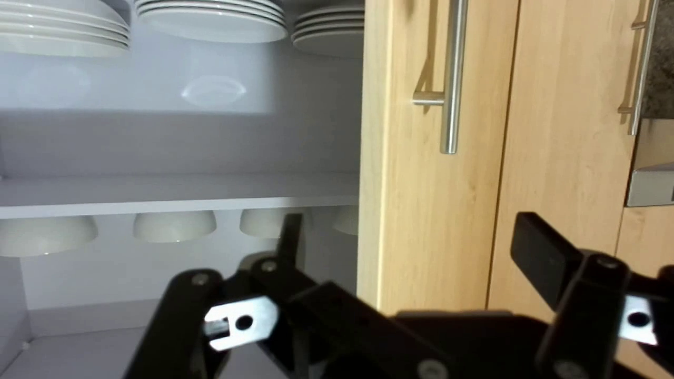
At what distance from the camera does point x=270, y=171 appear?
about 29.9in

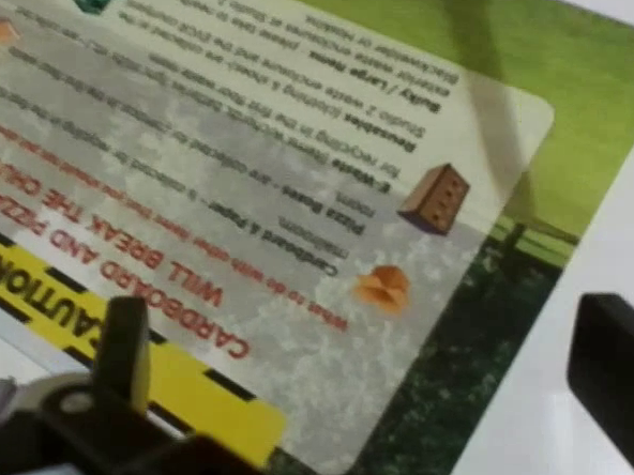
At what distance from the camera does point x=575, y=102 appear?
about 11.4in

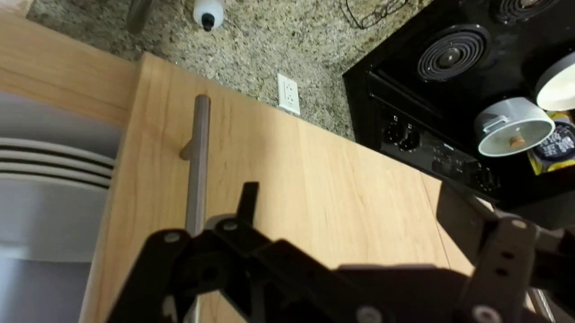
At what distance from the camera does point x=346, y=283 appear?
about 3.1in

